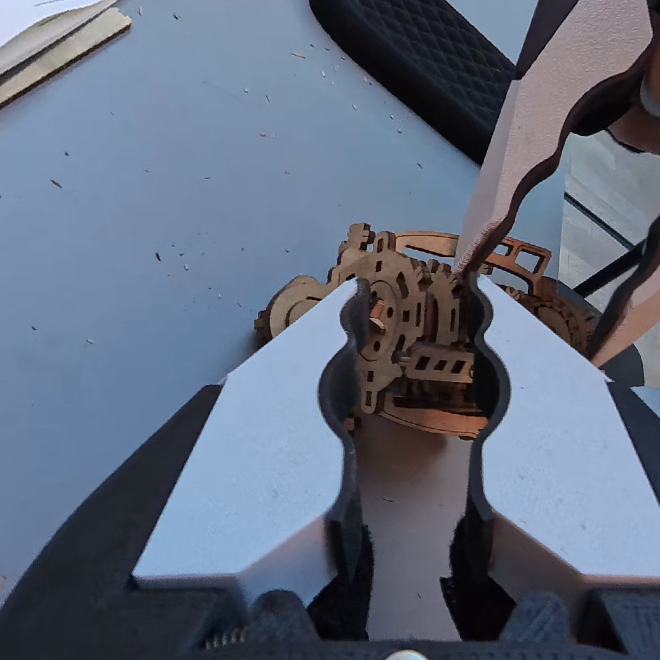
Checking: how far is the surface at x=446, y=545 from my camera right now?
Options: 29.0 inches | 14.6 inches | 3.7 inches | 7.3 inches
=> 7.3 inches
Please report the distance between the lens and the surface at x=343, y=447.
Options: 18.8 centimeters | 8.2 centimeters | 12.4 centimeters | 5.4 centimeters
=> 8.2 centimeters
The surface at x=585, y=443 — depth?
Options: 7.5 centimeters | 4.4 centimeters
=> 7.5 centimeters
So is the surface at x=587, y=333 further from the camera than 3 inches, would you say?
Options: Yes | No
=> Yes
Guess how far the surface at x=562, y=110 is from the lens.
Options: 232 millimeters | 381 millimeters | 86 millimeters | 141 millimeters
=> 141 millimeters
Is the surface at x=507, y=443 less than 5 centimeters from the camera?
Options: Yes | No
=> No
